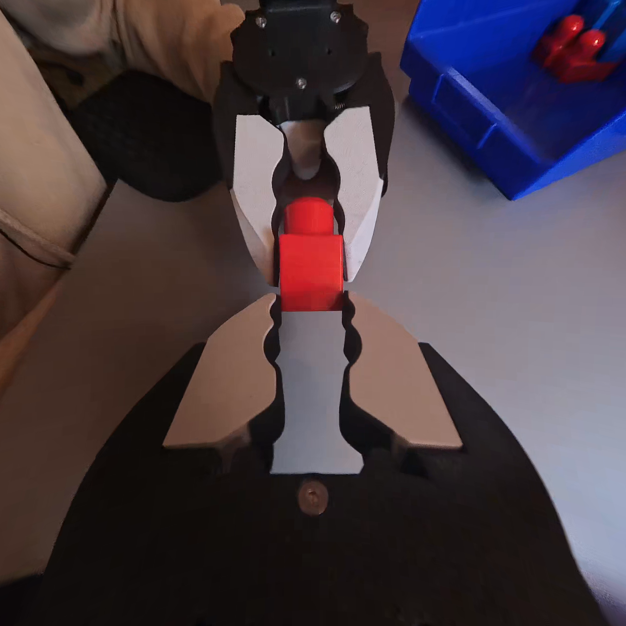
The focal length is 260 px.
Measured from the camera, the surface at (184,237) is 23.5 centimeters away.
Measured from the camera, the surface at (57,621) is 3.8 centimeters away.
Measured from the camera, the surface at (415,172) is 27.5 centimeters away.
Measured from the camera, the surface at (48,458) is 17.2 centimeters away.
